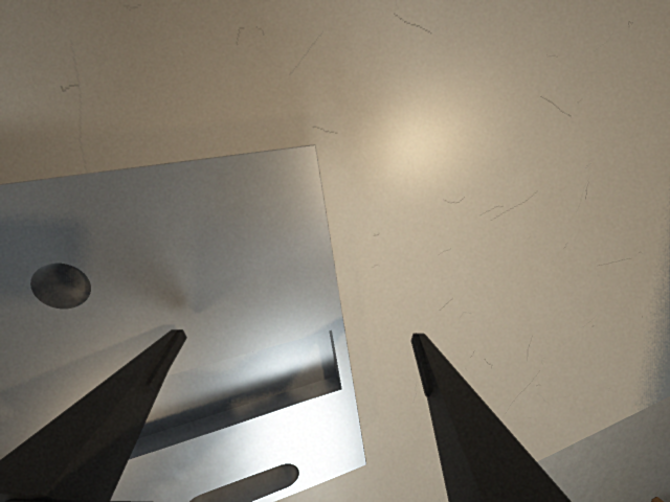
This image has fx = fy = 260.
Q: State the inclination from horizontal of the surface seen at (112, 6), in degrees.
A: 0
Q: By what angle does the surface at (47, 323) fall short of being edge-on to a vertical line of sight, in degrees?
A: 90
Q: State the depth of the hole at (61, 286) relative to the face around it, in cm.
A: 1.7
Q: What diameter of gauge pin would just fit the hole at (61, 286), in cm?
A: 1.9
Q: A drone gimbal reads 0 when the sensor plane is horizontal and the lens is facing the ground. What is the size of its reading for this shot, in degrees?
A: 19
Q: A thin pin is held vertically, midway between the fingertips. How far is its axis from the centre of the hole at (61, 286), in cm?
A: 8.9
